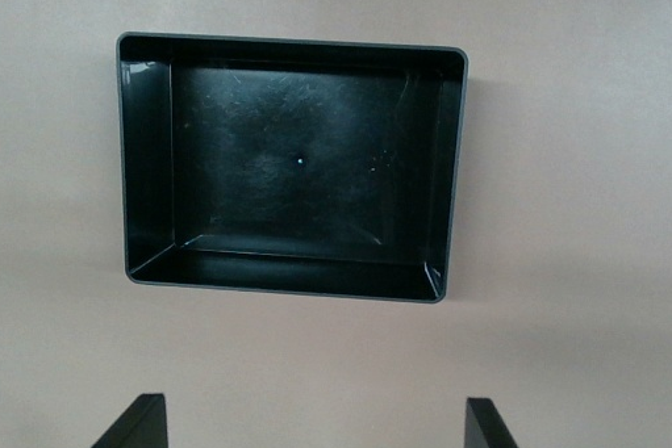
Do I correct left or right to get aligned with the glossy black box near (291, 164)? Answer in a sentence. It's left for the glossy black box.
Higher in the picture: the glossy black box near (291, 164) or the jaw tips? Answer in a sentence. The glossy black box near (291, 164) is higher in the picture.
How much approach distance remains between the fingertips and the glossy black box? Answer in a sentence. That'd be 426mm.
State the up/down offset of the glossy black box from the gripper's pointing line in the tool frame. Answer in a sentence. You need 80mm up.
